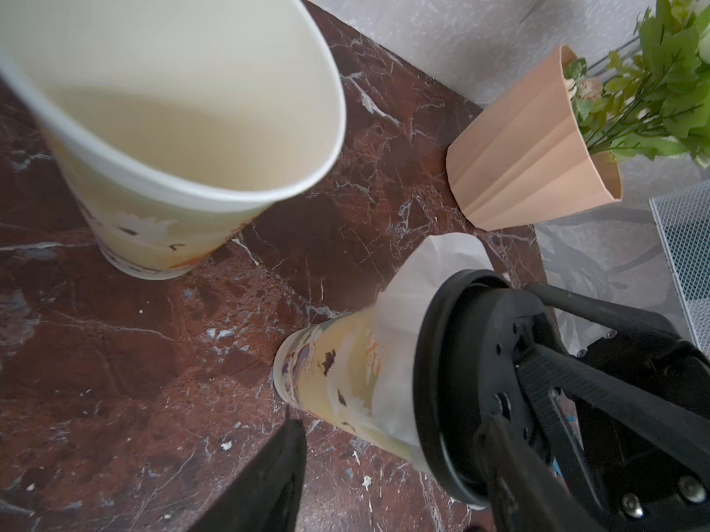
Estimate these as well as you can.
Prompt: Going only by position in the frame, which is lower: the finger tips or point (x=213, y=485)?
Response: point (x=213, y=485)

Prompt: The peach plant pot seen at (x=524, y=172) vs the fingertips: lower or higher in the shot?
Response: higher

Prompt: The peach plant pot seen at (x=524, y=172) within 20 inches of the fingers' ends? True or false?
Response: true

